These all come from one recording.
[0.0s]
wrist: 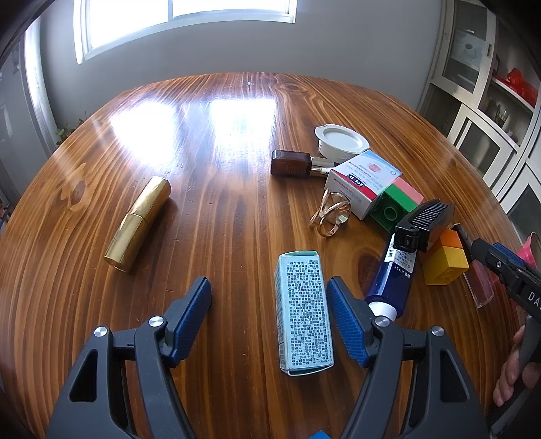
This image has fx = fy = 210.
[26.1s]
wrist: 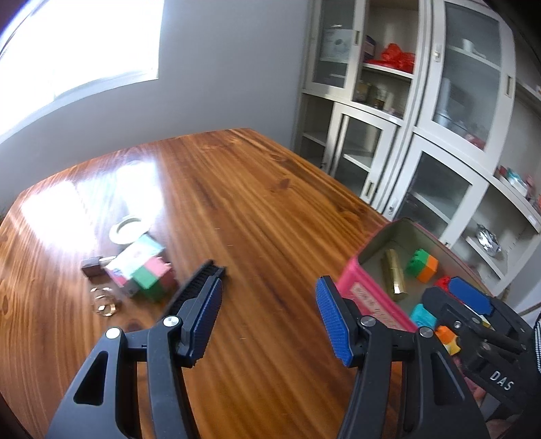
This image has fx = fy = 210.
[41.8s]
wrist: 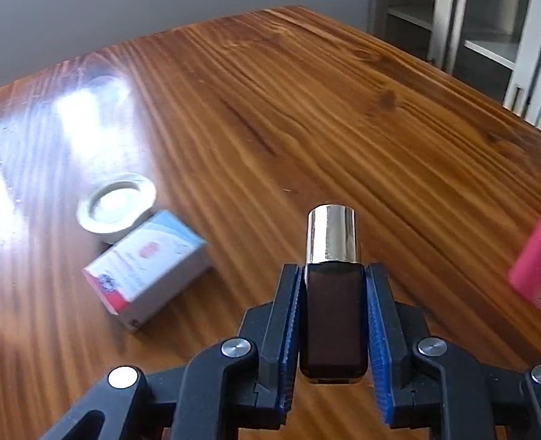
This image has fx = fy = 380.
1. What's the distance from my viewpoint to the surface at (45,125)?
Approx. 41.4 cm
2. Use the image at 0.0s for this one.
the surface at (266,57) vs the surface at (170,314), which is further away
The surface at (266,57)
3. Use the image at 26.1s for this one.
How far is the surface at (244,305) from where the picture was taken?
Approx. 21.7 cm
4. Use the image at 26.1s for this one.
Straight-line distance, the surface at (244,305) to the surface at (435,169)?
Approx. 103.3 cm
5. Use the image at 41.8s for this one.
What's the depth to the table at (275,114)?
Approx. 38.9 cm
